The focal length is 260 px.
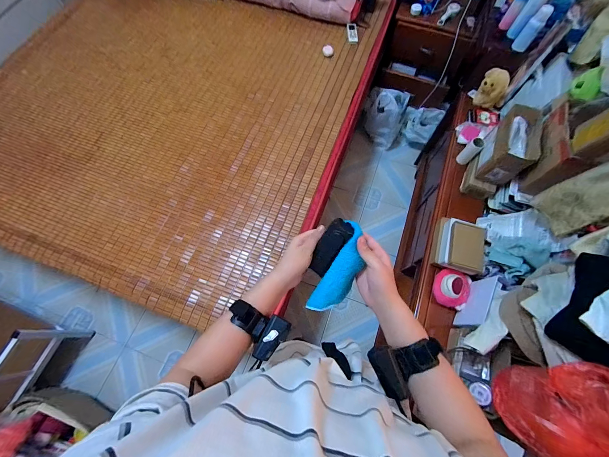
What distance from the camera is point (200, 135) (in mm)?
1152

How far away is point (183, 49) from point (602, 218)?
1783 mm

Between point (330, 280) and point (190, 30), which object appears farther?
point (190, 30)

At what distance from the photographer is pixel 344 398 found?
12.46 inches

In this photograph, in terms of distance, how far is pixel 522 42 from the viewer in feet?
3.046

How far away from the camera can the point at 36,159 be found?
1.152 meters

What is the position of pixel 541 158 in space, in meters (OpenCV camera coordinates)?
(0.676, -0.200, 0.744)

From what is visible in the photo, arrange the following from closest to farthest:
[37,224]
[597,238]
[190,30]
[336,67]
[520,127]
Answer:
1. [597,238]
2. [520,127]
3. [37,224]
4. [336,67]
5. [190,30]

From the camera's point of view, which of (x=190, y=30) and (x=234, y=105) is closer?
(x=234, y=105)

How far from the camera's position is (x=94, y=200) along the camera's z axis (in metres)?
1.048

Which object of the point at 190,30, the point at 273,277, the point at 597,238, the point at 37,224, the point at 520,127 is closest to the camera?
the point at 273,277

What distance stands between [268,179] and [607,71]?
102.9 cm

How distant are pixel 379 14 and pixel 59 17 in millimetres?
1886

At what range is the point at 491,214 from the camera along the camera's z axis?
90.5cm

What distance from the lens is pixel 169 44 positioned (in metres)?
1.404

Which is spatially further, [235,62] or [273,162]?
[235,62]

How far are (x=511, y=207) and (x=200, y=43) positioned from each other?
1.617 m

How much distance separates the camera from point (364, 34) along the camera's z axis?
1350mm

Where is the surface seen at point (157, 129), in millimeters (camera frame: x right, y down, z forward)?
(-657, -444, 1163)

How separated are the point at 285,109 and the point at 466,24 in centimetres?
103.9

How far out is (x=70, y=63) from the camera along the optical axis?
4.455ft

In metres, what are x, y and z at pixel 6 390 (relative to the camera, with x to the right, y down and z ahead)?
(-1.167, 0.633, 1.021)

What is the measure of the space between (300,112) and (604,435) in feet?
4.109
